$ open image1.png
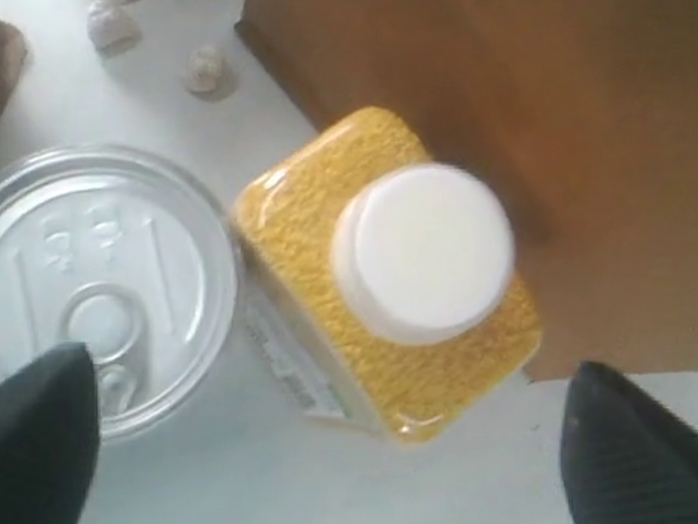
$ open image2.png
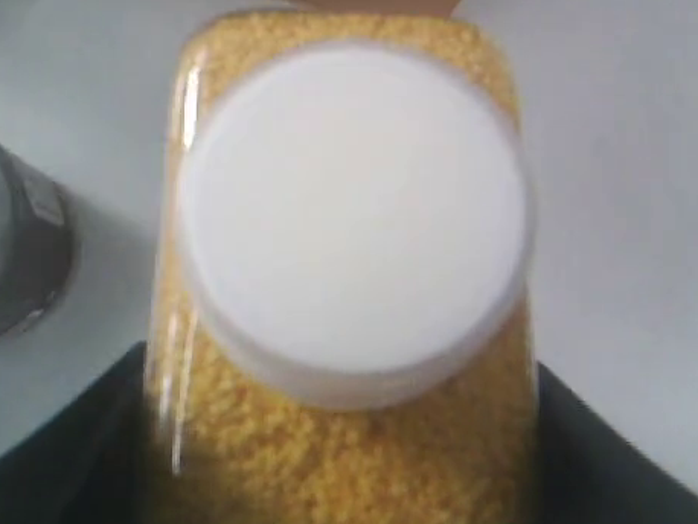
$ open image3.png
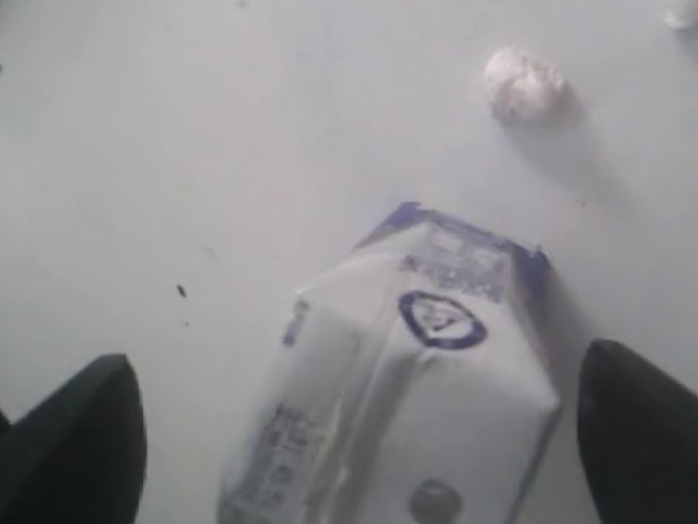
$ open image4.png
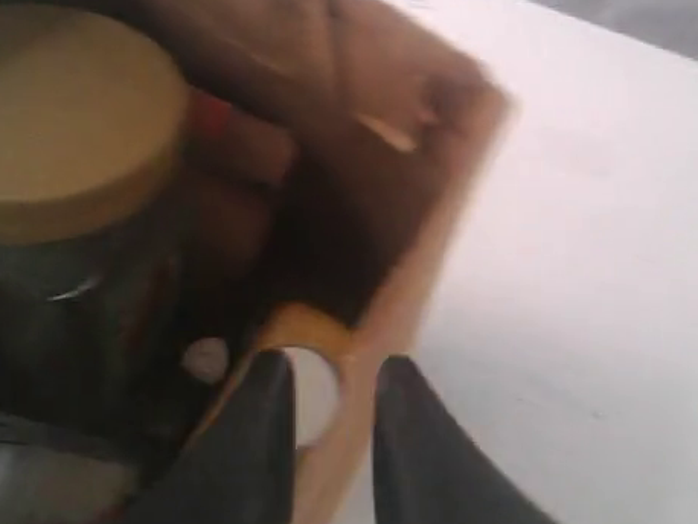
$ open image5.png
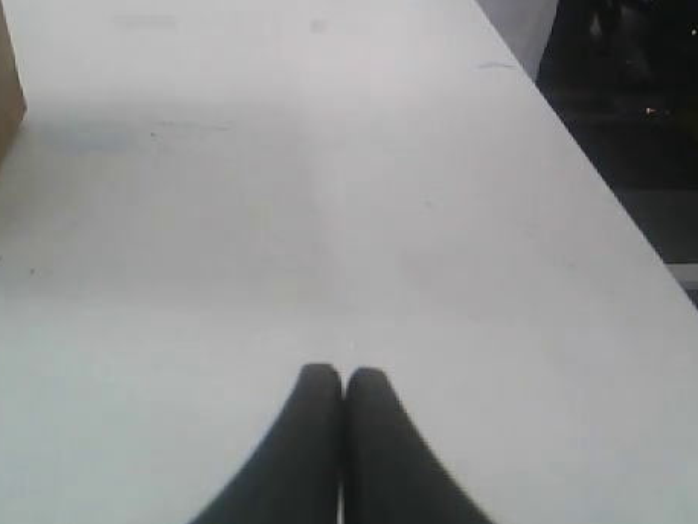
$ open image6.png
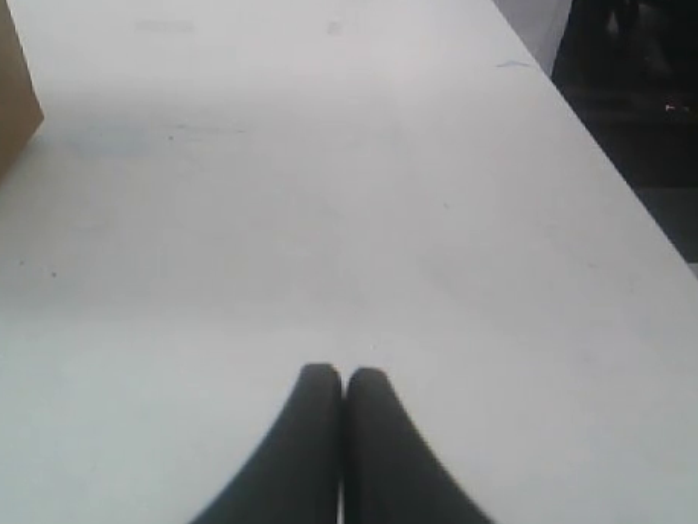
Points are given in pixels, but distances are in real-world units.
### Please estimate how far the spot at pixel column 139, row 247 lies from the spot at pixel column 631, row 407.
9.8 in

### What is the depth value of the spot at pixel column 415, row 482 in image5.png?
3.3 in

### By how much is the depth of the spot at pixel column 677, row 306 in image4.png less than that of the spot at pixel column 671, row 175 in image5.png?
50.6 in

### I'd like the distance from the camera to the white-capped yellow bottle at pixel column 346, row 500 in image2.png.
3.8 in

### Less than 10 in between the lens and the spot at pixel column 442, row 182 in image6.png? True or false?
false

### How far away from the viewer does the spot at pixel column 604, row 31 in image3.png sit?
7.3 in

